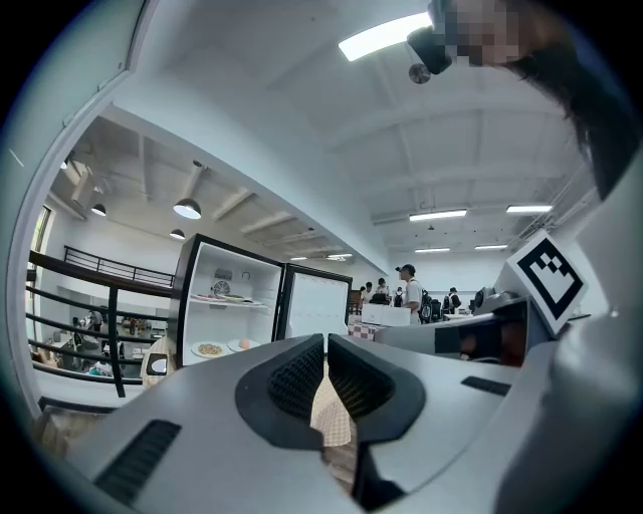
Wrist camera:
Which is farther from the spot the photo was taken from, the point at <443, 189> or the point at <444, 159>?
Answer: It's the point at <443, 189>.
Please compute the straight-line distance between the point at <393, 157> and the point at <404, 186>.
Answer: roughly 2.8 ft
The point at <409, 335> vs the point at <404, 186>, which is nearer the lens?
Answer: Should be the point at <409, 335>.
Need depth of the point at <393, 157> from the camera.
Answer: Depth: 8.3 ft.
Which of the two, the point at <436, 145> or the point at <269, 361>, is further from the camera?
Answer: The point at <436, 145>, I'd say.
What's the spatial distance between the point at <436, 145> and the point at <269, 361>?
Answer: About 11.8 ft, straight-line.
Straight-line distance, the point at <443, 189> to the point at <444, 159>?
Answer: 2.9 ft
